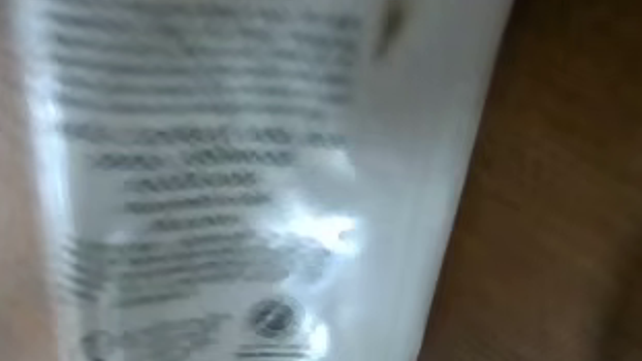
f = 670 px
1. Which is the more distant of the spot at pixel (356, 244) and the spot at pixel (149, 46)?
the spot at pixel (356, 244)
2. What's the depth to the spot at pixel (380, 225)? Roughly is fine.
4 inches
3. Checking: how far is the spot at pixel (628, 73) from my camera right now? Roughly is fine.
3 inches
4. So how far away from us is the spot at pixel (9, 353) in this picture? Roughly is fine.
10 inches
5. How far is the spot at pixel (149, 46) away from the spot at pixel (587, 151)? Roughly is fine.
2 inches
6. Estimate depth: the spot at pixel (587, 151). Roughly is fine.
4 inches
7. Could you estimate how far the spot at pixel (482, 102) is from the camera? Roughly is fine.
4 inches
